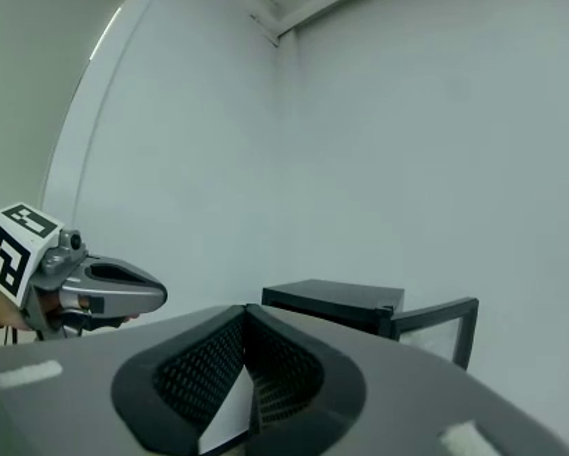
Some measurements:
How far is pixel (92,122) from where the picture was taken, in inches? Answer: 16.9 inches.
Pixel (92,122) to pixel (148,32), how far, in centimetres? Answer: 50.2 centimetres.
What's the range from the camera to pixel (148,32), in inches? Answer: 21.0 inches.
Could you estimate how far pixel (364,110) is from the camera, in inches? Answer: 36.1 inches.
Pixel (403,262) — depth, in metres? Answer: 0.785 metres.
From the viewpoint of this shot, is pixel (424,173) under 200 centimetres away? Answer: Yes.
